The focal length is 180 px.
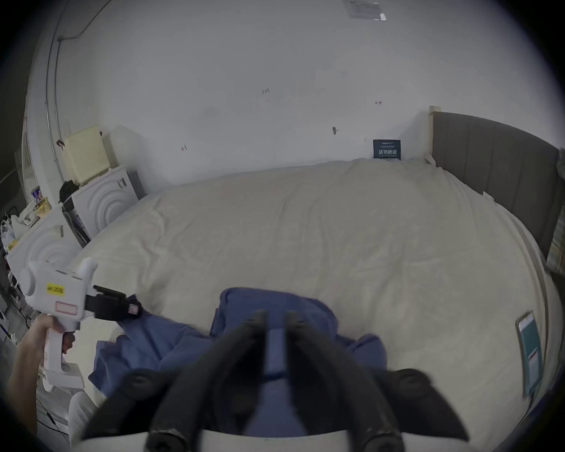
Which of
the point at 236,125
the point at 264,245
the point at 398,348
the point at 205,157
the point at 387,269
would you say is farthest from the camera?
the point at 205,157

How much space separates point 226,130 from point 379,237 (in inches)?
40.17

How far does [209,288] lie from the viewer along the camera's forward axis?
0.313 meters

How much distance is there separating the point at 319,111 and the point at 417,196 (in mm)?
685

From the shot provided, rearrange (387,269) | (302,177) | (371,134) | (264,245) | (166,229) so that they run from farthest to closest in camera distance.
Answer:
1. (371,134)
2. (302,177)
3. (166,229)
4. (264,245)
5. (387,269)

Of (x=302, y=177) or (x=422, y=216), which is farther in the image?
(x=302, y=177)

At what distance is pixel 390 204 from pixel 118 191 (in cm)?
167.9

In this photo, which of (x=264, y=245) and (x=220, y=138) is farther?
(x=220, y=138)

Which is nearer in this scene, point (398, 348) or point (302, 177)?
point (398, 348)

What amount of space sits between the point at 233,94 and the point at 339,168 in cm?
72.5

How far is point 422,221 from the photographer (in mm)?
358

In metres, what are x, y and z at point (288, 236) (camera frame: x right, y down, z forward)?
(0.013, 0.024, 0.411)

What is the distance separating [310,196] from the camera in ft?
1.864

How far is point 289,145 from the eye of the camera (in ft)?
3.177

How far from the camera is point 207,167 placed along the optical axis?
111.6 cm

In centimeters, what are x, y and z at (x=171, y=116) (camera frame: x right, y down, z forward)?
(-75.1, -76.0, 93.2)

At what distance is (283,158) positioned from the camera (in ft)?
3.330

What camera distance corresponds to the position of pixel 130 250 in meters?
0.475

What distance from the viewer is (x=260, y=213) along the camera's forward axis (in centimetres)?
52.6

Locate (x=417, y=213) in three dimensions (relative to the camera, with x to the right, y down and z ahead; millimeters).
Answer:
(350, -34, 385)

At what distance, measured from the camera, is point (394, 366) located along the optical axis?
5.92 inches

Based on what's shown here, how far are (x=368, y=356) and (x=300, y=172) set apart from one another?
2.548 ft

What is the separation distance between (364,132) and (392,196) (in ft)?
1.918
